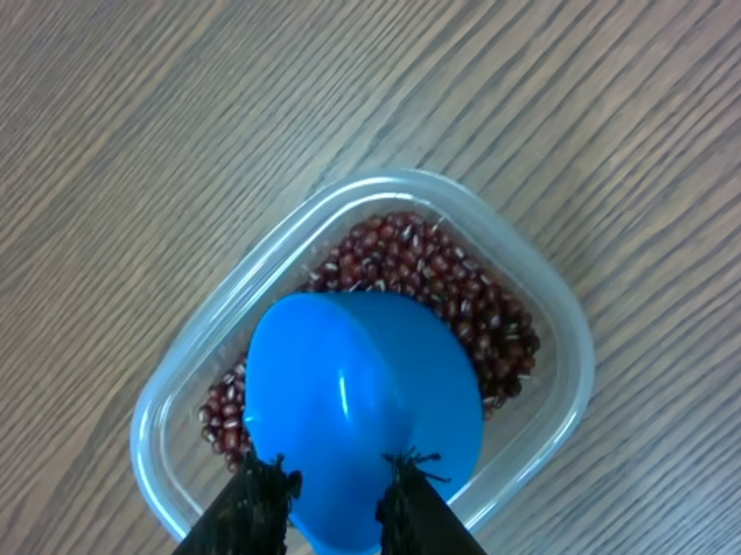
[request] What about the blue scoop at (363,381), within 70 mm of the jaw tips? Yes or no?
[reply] yes
